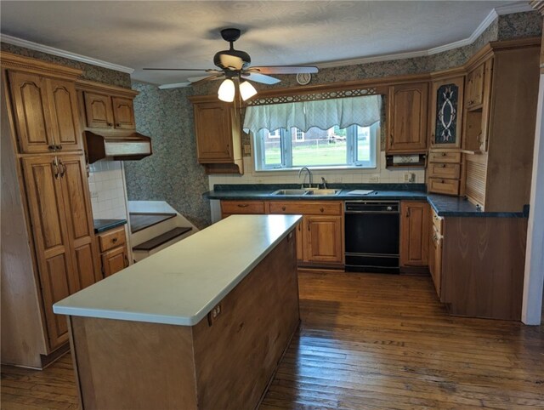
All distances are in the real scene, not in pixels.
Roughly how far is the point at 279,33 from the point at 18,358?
130 inches

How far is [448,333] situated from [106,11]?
135 inches

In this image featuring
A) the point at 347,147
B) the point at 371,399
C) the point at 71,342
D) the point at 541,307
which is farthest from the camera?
the point at 347,147

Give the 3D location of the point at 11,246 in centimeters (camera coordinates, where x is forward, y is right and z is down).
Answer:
(257, -187, 30)

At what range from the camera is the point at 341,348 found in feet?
8.92

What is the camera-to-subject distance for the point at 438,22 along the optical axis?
9.61 ft

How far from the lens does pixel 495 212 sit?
9.47 feet

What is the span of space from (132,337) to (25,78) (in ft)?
6.88

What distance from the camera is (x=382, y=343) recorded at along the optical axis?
276cm

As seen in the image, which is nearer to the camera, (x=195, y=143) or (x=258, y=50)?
(x=258, y=50)

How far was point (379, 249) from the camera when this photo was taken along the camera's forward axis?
414cm

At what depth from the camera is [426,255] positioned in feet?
13.0

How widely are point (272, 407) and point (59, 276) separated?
6.21 ft

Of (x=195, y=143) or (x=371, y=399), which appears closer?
(x=371, y=399)

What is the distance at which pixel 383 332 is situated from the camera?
2.91 metres

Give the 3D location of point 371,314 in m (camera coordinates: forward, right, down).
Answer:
(3.23, 0.90, 0.99)

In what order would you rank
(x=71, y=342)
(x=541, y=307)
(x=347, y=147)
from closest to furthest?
(x=71, y=342), (x=541, y=307), (x=347, y=147)

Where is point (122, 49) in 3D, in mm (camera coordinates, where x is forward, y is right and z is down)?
(3293, -1374, -1429)

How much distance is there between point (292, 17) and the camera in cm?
263

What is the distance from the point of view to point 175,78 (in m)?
4.64

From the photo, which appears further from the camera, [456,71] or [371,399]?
[456,71]

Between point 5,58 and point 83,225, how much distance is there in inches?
52.6

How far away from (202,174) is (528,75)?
3820 mm
